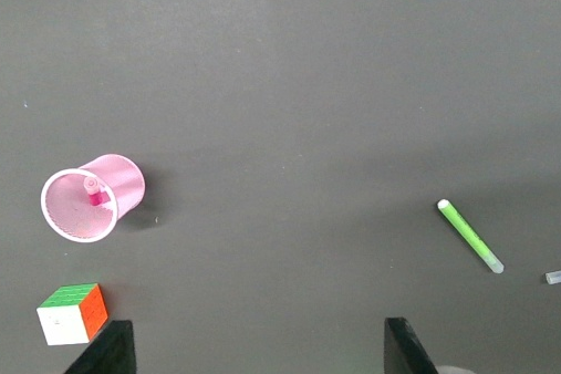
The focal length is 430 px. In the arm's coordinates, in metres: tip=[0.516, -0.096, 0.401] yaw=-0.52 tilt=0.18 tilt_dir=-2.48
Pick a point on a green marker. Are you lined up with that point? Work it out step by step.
Green marker: at (445, 206)
Going straight down, the gripper lands at: (300, 153)
Offset right in the image ≈ 0.187 m
Offset up in the image ≈ -0.068 m
Image right, in the arm's axes = (cos(yaw), sin(yaw)) = (cos(-0.52), sin(-0.52)) = (0.868, -0.497)
Image up, in the arm's axes = (-sin(yaw), cos(yaw)) = (0.497, 0.868)
Move = offset right × image right + offset up × image up = 0.187 × (0.868, -0.497) + (-0.068) × (0.497, 0.868) = (0.129, -0.152) m
Target = tip + move = (0.516, -0.096) + (0.129, -0.152) = (0.645, -0.248) m
Distance to move = √(0.129² + (-0.152)²) = 0.199 m
Lined up (within 0.02 m)? 0.199 ≥ 0.02, so no
